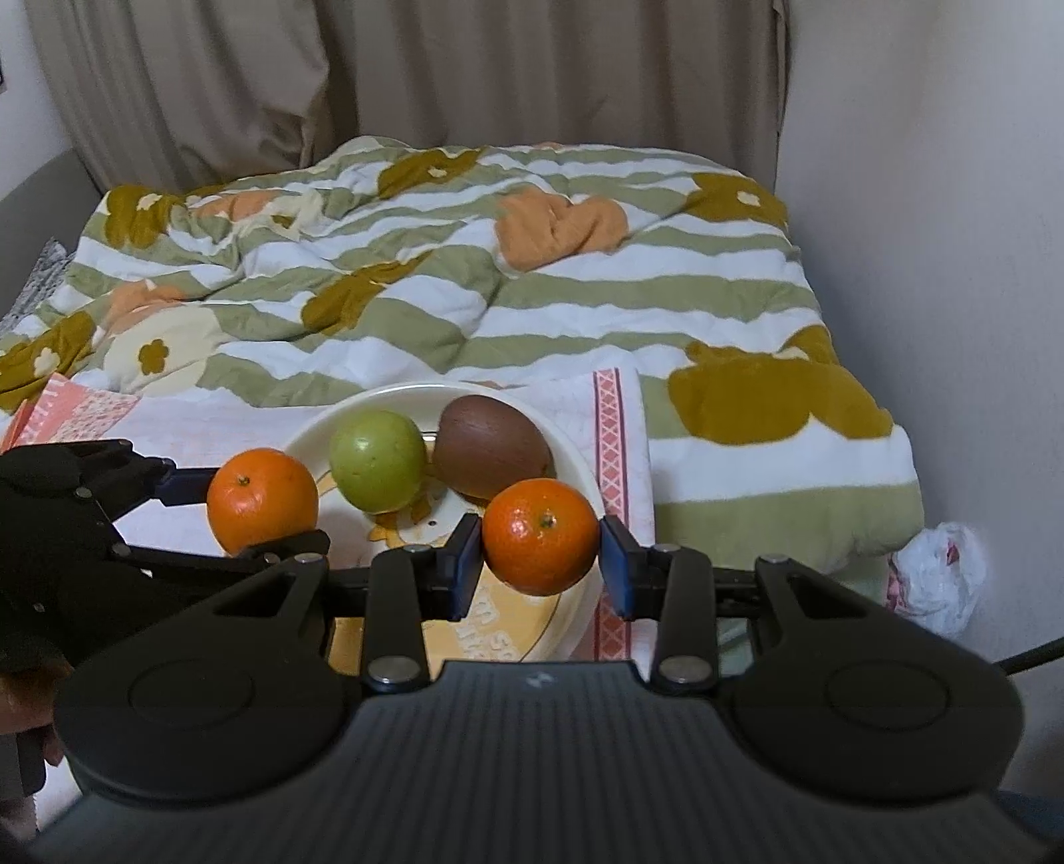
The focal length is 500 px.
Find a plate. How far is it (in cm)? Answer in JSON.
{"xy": [507, 625], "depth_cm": 22.4}
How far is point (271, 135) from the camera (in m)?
1.07
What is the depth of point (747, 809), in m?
0.03
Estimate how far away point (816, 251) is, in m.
0.89
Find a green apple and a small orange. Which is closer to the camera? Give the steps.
Green apple: at (378, 457), depth ≈ 24.0 cm
Small orange: at (540, 529), depth ≈ 12.5 cm
Compare the depths: 12.5 < 24.0
Closer to the camera: small orange
